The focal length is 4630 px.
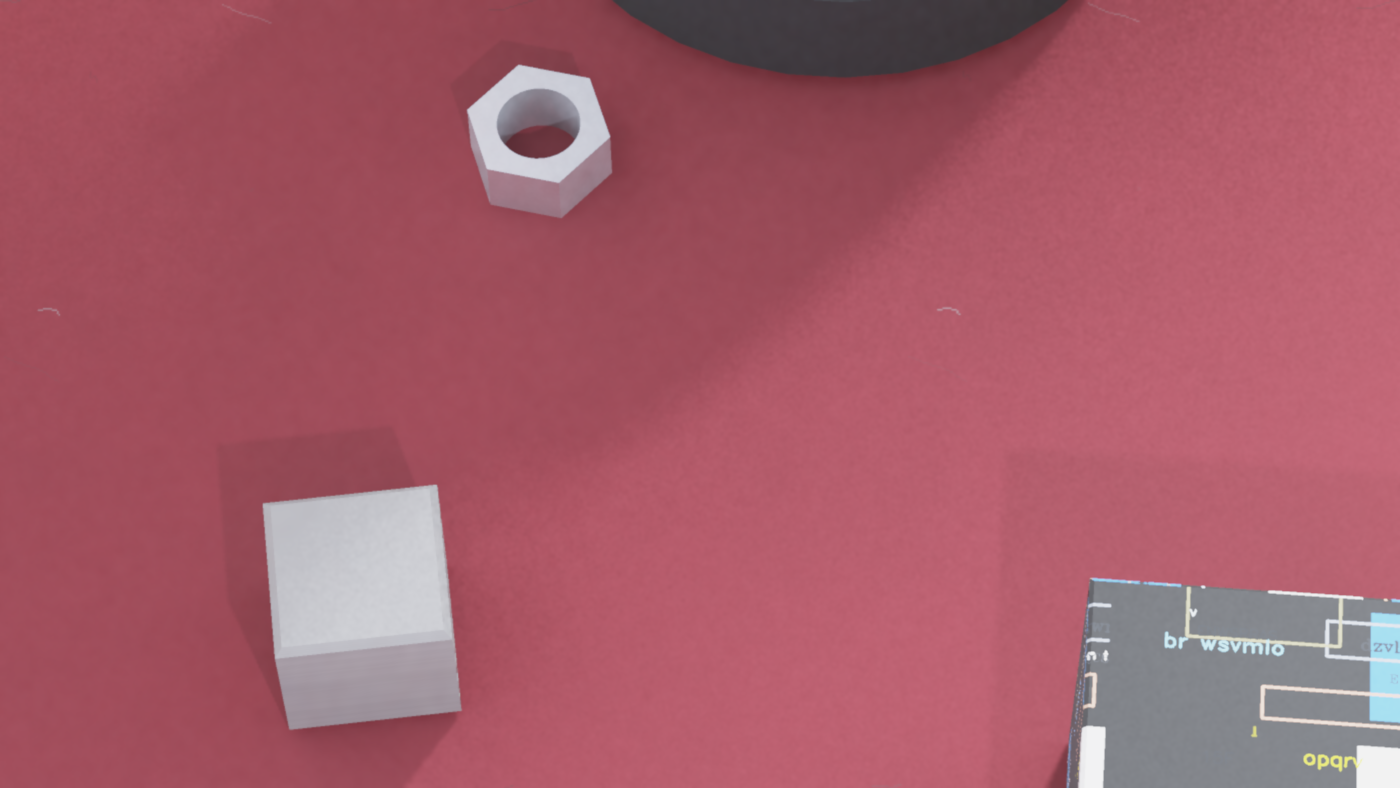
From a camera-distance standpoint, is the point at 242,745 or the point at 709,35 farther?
the point at 709,35

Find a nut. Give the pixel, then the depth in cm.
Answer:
(538,107), 94.1 cm

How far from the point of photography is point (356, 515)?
86.5 centimetres

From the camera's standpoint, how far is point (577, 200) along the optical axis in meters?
0.936

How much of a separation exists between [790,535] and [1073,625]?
0.189 ft

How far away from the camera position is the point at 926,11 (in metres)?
0.930

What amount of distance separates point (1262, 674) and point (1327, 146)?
169 mm

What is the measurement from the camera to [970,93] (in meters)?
0.950

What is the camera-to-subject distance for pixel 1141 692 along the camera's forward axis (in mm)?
807

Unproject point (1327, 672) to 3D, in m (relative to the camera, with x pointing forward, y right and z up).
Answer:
(0.808, 0.110, -0.049)

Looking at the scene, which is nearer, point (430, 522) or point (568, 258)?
point (430, 522)

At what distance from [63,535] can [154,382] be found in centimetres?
3.8

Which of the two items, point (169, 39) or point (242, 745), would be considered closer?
point (242, 745)

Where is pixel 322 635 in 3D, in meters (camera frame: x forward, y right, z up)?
(0.852, -0.070, -0.044)

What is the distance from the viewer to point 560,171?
925 millimetres

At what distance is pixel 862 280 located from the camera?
927 mm

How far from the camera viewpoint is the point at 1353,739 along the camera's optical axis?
802 mm

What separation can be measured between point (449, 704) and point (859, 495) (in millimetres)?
92
